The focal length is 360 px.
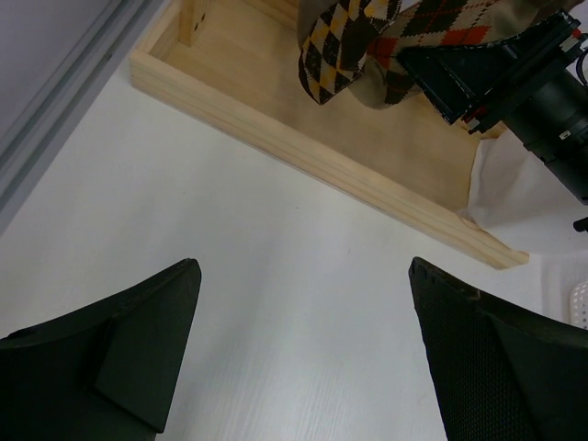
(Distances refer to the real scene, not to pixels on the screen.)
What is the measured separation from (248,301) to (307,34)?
0.285 meters

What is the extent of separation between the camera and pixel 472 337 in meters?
0.091

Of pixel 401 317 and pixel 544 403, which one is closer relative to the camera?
pixel 544 403

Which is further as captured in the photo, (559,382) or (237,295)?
(237,295)

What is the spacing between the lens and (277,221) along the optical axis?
0.438 metres

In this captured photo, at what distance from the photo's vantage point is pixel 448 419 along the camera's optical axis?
108 mm

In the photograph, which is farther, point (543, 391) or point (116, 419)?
point (116, 419)

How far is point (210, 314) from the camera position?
37.7cm

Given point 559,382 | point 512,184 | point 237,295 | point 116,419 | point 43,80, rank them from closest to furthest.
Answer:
point 559,382, point 116,419, point 237,295, point 43,80, point 512,184

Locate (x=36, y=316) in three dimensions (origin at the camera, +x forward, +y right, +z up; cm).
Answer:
(32.6, -24.1, -8.8)

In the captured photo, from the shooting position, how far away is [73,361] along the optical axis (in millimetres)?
72

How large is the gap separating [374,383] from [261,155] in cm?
30.7

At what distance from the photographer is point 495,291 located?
0.518 m

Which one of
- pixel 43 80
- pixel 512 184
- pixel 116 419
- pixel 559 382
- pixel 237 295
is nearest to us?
pixel 559 382

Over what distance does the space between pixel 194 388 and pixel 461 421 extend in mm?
311

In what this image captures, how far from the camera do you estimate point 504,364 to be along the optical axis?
76mm

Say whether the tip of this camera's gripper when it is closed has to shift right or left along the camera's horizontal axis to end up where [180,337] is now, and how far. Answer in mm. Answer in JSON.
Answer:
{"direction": "left", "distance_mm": 44}

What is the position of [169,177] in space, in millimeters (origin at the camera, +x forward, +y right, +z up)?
(411, -148, 50)

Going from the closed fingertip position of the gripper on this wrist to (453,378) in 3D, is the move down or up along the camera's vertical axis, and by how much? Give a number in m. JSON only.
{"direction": "down", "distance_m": 0.027}

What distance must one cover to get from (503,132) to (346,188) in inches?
11.73

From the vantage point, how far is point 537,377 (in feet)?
0.213

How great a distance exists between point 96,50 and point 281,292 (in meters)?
0.389

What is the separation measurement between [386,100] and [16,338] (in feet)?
1.157

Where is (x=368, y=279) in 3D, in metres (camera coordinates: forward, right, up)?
(0.455, 0.089, -0.074)

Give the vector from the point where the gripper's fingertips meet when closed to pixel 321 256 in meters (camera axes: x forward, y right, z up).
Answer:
(0.293, 0.027, -0.025)

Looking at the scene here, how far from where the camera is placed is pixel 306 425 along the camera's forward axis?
0.373 metres

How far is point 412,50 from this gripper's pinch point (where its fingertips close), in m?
0.246
